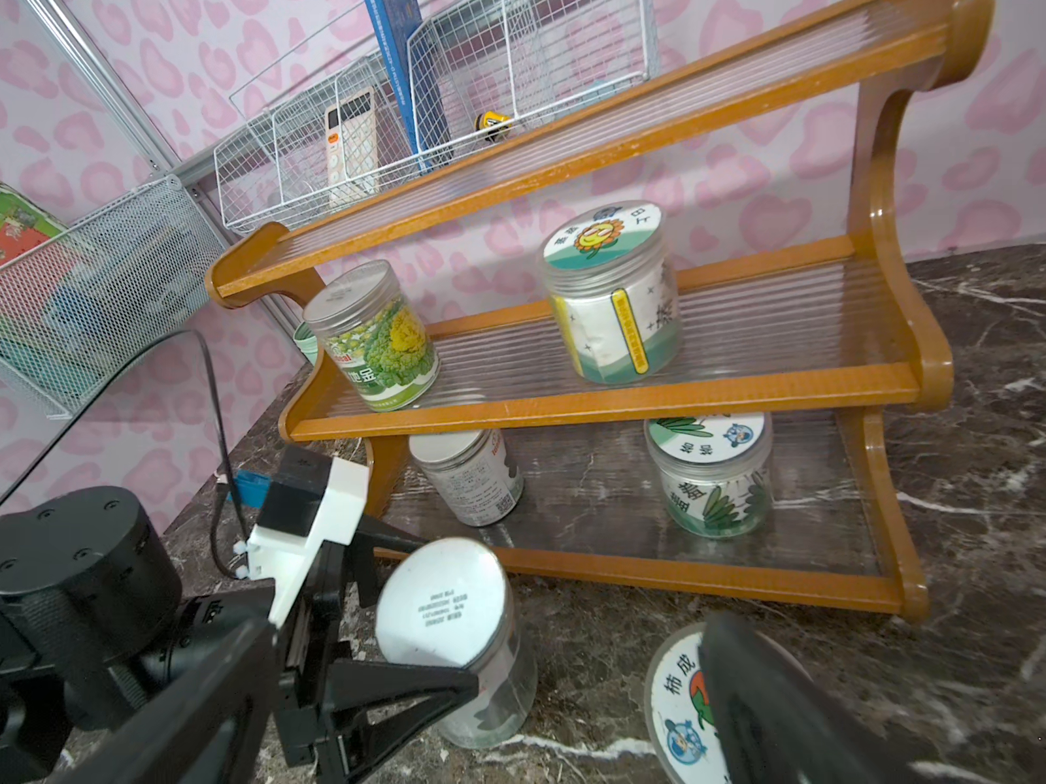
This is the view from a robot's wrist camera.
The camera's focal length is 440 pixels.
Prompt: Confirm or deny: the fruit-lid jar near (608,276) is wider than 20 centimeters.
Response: no

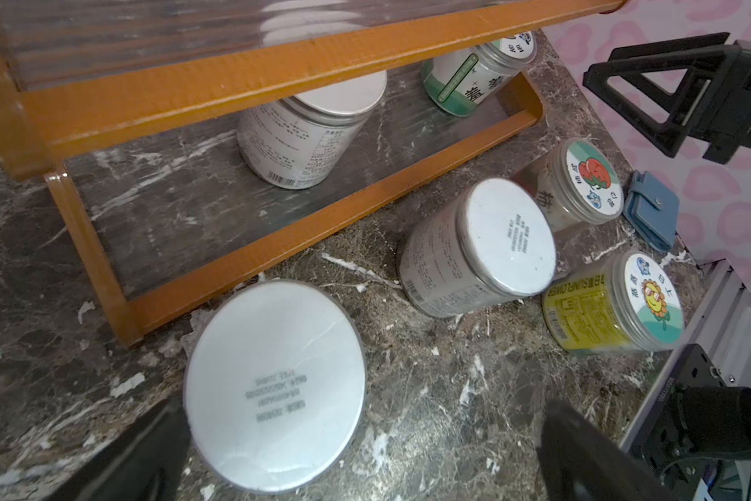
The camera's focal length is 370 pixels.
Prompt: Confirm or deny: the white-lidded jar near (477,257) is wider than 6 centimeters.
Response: yes

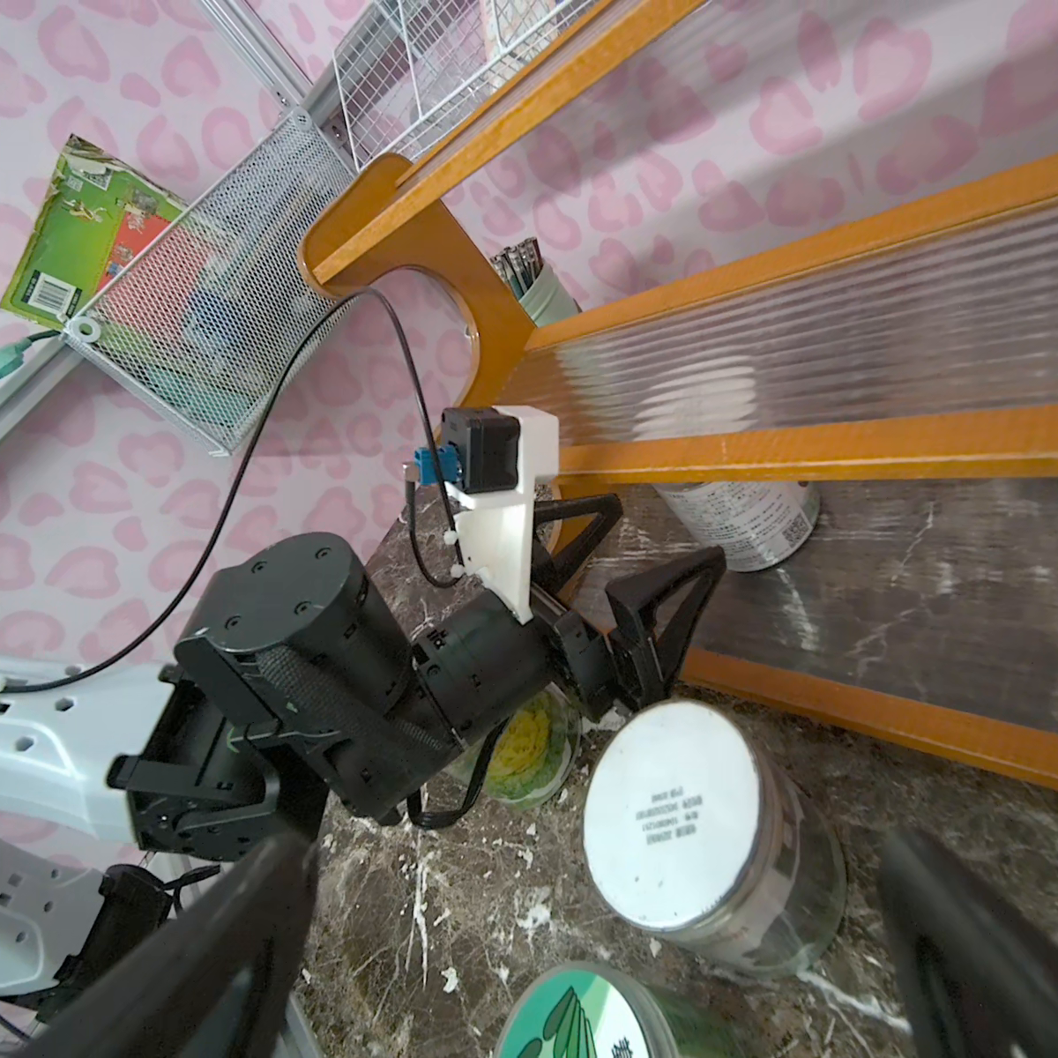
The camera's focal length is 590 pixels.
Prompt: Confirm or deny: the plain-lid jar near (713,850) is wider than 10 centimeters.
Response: no

